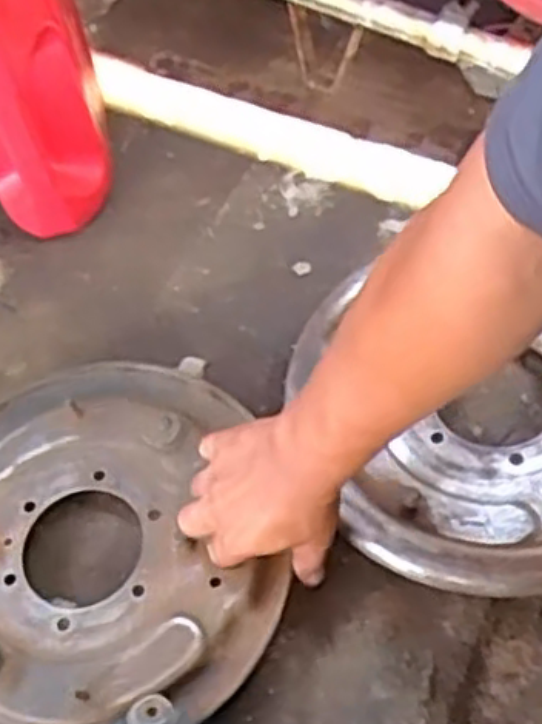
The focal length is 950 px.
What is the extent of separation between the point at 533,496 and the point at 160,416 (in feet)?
0.884

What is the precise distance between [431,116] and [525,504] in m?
0.384

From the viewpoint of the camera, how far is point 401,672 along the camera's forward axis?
0.615 meters

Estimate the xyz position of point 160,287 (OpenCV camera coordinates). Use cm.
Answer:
(-9.4, -6.3, 81.9)

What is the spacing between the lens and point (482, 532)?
2.099ft

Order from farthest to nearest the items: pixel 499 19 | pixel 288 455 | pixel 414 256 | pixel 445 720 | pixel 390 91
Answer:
pixel 390 91 → pixel 499 19 → pixel 445 720 → pixel 288 455 → pixel 414 256

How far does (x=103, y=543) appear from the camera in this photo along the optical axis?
69.4 centimetres

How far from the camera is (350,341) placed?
0.470 metres

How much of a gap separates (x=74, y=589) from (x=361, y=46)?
1.670ft

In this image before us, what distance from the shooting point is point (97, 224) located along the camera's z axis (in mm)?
863

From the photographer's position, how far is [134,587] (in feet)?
2.119

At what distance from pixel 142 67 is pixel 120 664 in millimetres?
607

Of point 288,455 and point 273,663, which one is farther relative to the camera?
point 273,663

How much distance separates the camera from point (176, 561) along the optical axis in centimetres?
64.8

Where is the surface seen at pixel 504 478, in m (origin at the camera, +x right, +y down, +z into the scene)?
(0.161, 0.081, 0.653)

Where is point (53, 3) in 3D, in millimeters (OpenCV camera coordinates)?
(-169, -275, 760)

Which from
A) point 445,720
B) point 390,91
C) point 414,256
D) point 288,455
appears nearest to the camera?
point 414,256

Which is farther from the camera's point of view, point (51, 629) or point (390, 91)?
point (390, 91)

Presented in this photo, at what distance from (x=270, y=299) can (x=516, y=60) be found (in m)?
0.261

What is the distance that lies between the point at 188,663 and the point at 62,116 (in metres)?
0.453

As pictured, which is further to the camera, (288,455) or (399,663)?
(399,663)

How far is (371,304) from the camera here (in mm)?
449

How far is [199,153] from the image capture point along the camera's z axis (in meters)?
0.904
